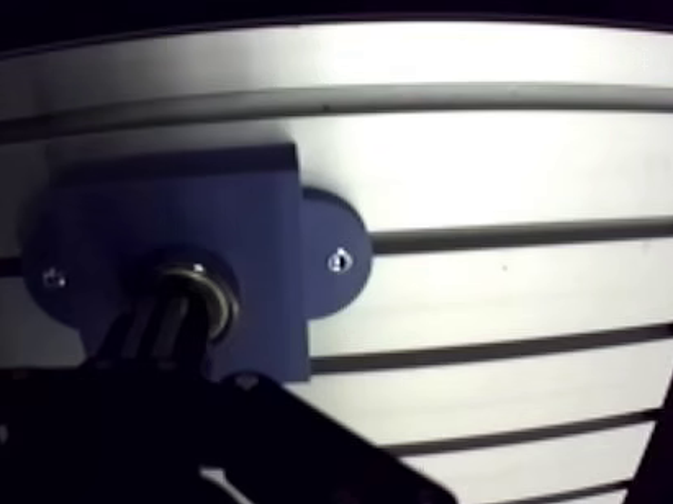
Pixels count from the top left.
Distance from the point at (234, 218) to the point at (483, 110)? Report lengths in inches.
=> ~3.4 inches
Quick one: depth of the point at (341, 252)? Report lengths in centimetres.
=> ~20.2 centimetres
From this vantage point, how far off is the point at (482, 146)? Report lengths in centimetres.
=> ~20.0 centimetres
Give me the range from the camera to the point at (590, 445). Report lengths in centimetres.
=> ~27.3 centimetres
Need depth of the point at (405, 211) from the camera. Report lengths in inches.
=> ~8.2 inches
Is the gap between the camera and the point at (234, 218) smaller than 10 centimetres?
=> no
